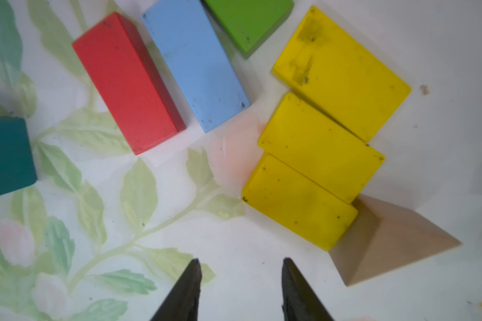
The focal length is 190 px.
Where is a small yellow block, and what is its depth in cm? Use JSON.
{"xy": [334, 74], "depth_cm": 9.4}
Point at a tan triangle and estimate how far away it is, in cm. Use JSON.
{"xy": [390, 237], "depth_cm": 9.7}
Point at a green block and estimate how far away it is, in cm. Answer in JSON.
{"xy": [250, 3], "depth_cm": 8.9}
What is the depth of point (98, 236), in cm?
14.5
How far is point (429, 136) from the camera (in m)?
0.110
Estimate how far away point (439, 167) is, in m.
0.114
